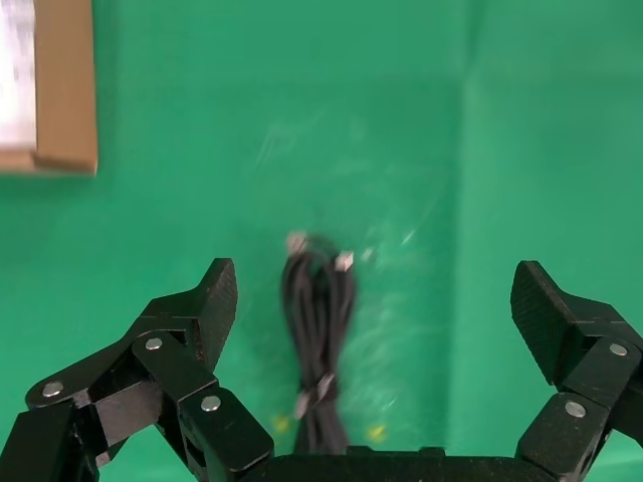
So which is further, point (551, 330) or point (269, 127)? point (269, 127)
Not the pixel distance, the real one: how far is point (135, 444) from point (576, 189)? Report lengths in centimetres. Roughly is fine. 35
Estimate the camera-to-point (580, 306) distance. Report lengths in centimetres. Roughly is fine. 12
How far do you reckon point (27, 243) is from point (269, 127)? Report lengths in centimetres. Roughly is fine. 19
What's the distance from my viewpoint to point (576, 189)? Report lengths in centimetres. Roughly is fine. 27
